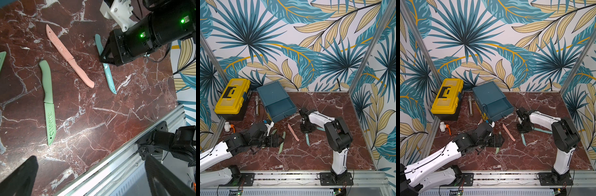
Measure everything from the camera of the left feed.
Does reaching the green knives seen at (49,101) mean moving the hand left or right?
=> Left
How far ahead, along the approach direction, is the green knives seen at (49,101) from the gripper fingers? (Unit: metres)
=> 0.145 meters
